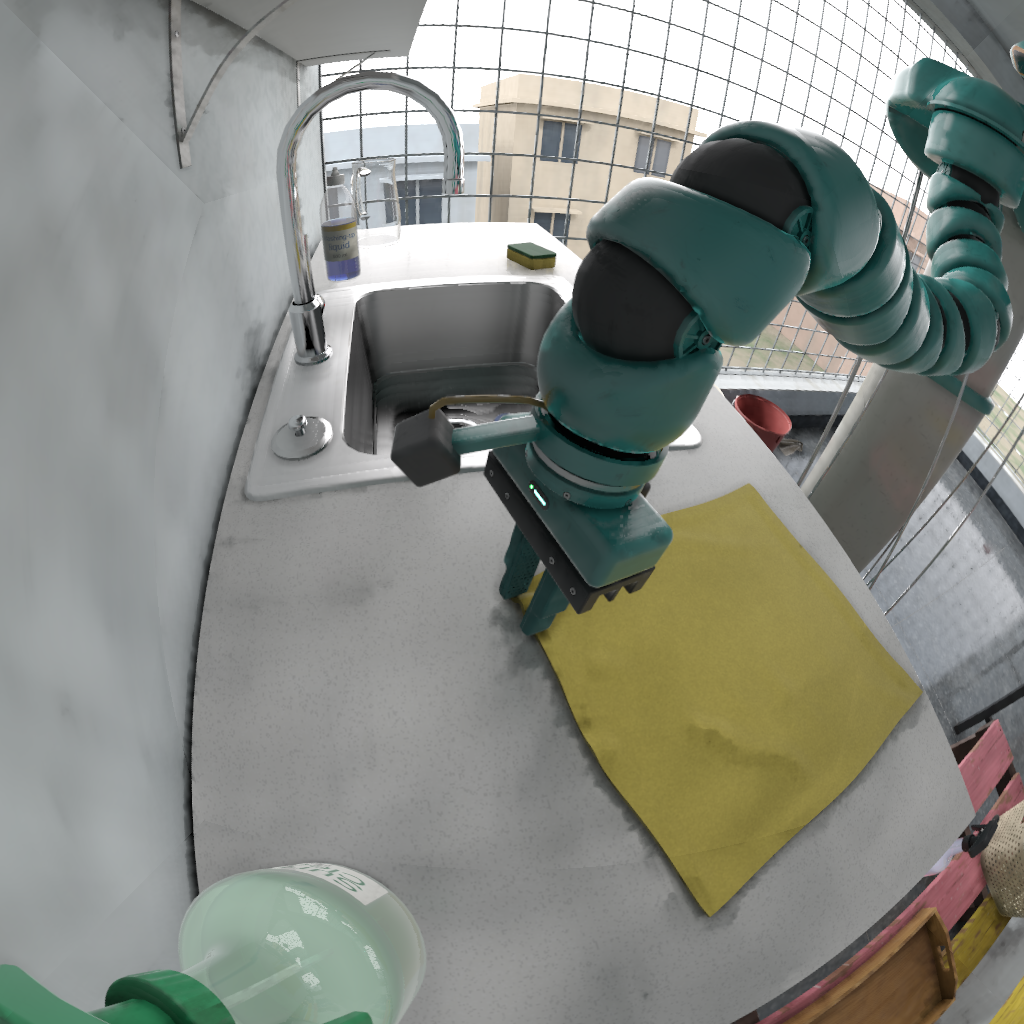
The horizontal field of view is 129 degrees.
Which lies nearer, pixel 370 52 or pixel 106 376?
pixel 106 376

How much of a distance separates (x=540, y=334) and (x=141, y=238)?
2.320 ft

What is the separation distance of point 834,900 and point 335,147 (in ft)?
33.02

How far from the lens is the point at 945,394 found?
0.57 metres

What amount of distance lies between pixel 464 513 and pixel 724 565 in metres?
0.23

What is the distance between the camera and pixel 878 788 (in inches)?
8.96

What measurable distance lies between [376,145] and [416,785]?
32.169ft

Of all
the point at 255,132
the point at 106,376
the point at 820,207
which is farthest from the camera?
the point at 255,132

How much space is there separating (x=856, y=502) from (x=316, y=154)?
1589mm

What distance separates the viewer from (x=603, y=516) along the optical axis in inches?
8.24

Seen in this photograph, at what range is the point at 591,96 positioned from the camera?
7.69 metres

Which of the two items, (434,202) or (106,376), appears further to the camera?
(434,202)

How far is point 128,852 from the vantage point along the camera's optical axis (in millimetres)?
131

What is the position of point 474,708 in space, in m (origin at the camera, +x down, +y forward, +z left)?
(0.128, 0.277, 0.024)

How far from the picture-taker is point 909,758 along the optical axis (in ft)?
0.79

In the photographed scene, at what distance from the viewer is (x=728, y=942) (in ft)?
0.55

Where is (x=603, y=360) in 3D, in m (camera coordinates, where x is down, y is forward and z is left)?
(-0.059, 0.167, -0.035)

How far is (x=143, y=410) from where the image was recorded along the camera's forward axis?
0.811ft

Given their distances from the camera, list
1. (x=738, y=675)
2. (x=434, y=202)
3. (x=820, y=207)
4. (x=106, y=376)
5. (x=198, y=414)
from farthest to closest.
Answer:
(x=434, y=202) > (x=198, y=414) > (x=738, y=675) > (x=106, y=376) > (x=820, y=207)

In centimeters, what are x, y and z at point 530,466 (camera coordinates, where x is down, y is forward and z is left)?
(-2.2, 22.0, -0.9)

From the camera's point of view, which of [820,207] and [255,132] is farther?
[255,132]

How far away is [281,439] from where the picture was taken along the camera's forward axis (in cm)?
42.2

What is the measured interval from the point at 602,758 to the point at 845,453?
0.89 meters
